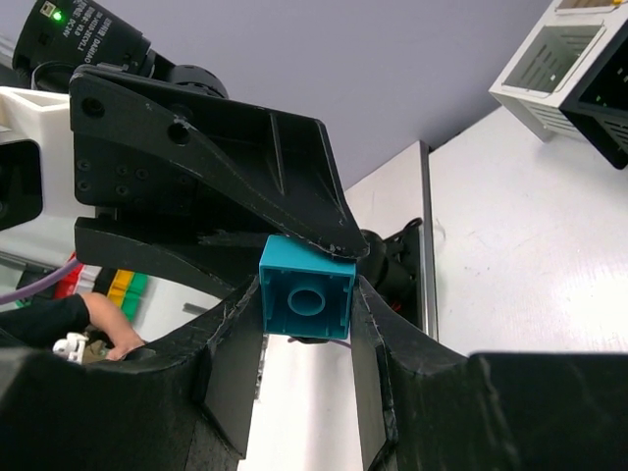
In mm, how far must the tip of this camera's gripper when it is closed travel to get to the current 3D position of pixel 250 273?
31

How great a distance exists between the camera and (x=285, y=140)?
6.85 inches

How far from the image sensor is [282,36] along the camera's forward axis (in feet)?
1.997

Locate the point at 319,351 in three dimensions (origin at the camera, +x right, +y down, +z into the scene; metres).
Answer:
(-0.005, 0.238, 0.775)

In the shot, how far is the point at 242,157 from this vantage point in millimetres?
159

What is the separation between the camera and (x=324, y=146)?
17.1cm

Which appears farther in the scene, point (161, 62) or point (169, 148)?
point (161, 62)

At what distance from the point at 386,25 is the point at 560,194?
0.348 meters

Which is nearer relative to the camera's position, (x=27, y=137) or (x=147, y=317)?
(x=27, y=137)

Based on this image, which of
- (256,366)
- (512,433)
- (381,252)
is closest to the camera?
(512,433)

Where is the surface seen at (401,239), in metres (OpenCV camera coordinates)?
(0.140, 0.011, 0.673)

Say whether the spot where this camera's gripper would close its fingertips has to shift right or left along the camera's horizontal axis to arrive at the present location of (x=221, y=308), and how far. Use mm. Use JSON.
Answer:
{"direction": "left", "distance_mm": 22}

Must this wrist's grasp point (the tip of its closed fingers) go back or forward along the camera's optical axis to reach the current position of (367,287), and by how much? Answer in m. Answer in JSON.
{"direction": "back", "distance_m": 0.025}

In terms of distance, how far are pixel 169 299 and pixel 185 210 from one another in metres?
2.190

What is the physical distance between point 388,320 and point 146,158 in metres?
0.129

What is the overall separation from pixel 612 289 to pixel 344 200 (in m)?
0.377

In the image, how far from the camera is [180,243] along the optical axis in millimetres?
170

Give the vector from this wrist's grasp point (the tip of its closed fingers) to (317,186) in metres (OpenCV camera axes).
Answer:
(0.004, -0.038, 0.010)

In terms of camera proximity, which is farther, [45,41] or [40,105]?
[45,41]

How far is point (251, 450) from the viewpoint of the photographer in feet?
2.755

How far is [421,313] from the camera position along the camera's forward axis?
0.571 meters

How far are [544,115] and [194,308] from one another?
1.984 m

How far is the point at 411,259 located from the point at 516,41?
36.6cm

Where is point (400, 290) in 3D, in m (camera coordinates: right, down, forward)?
(0.124, 0.090, 0.602)

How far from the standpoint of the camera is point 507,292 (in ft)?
1.585

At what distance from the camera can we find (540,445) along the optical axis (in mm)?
29

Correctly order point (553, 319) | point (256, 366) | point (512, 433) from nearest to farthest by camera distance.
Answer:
1. point (512, 433)
2. point (256, 366)
3. point (553, 319)
